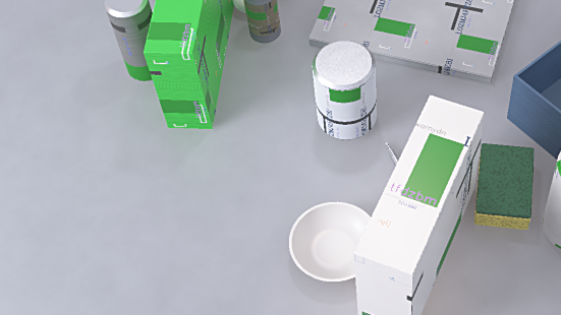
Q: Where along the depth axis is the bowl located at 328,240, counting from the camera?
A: The camera sees the bowl located at 328,240 at a depth of 115.4 centimetres.
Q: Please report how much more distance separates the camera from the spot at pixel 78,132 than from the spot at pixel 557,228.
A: Compared with the spot at pixel 557,228, the spot at pixel 78,132 is farther from the lens by 18.8 centimetres.
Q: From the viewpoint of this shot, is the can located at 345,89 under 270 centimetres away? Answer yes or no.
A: yes
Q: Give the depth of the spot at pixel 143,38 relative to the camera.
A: The estimated depth of the spot at pixel 143,38 from the camera is 124.4 centimetres.
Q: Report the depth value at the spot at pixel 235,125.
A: The estimated depth of the spot at pixel 235,125 from the camera is 126.3 centimetres.
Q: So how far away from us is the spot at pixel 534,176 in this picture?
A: The camera sees the spot at pixel 534,176 at a depth of 118.0 centimetres.
